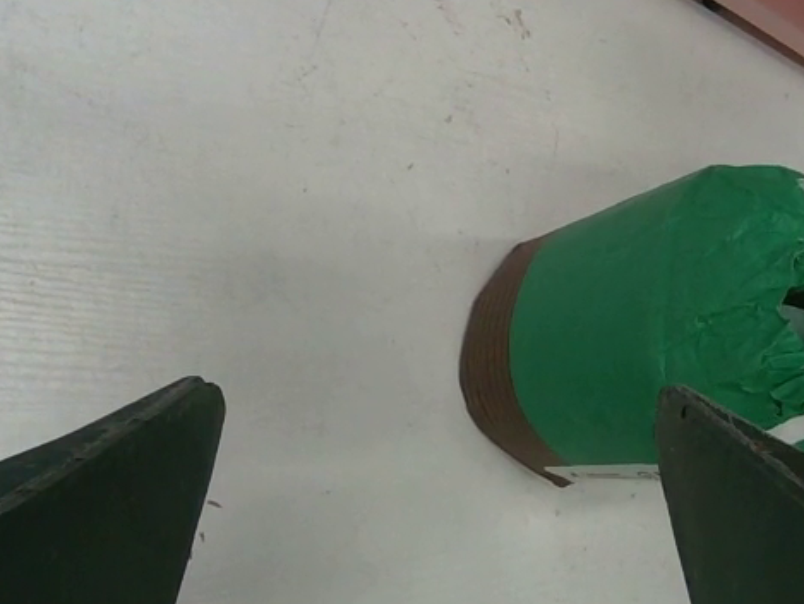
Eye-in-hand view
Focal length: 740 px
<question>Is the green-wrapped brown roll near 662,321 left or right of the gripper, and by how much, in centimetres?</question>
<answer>Right by 6.8 cm</answer>
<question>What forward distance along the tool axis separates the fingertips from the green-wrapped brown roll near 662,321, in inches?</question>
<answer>2.6 in</answer>
